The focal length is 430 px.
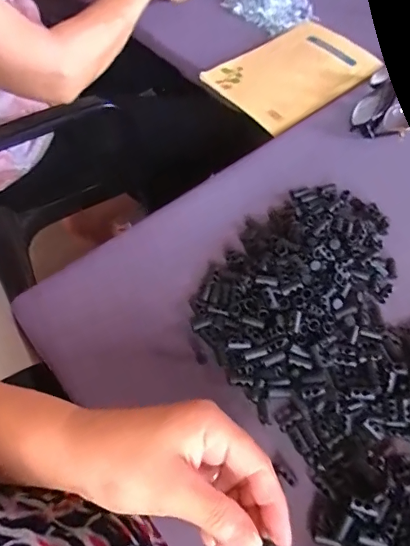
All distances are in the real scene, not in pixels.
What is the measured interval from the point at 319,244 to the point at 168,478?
9.28 inches

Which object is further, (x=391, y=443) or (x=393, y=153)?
(x=393, y=153)

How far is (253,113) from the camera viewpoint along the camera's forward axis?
537mm

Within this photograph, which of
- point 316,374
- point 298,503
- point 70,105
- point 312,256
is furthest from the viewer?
point 70,105

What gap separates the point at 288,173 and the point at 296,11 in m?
0.384

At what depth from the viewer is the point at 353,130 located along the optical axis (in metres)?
0.499

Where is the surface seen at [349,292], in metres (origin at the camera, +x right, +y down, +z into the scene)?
(0.124, 0.017, 0.370)

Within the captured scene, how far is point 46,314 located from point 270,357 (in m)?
0.192

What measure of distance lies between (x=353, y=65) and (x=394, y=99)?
0.362 ft

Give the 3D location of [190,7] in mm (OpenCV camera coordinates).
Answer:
(-23, -423, 688)

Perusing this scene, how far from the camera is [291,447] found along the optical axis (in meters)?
0.312

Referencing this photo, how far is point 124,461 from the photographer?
234 mm

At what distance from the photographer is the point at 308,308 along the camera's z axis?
352 mm

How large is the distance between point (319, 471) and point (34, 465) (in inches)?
7.47

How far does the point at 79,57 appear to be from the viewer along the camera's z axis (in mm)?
504

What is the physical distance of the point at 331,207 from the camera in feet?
1.376

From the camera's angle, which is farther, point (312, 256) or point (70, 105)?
point (70, 105)

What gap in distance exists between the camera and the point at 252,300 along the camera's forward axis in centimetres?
36.1

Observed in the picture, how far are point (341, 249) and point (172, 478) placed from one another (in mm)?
245

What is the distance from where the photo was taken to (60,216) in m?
0.763

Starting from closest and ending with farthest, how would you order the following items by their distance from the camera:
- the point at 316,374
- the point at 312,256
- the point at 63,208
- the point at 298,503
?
the point at 298,503
the point at 316,374
the point at 312,256
the point at 63,208

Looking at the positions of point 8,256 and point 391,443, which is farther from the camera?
point 8,256

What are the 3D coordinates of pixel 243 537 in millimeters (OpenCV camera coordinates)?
(21, 143, 235)
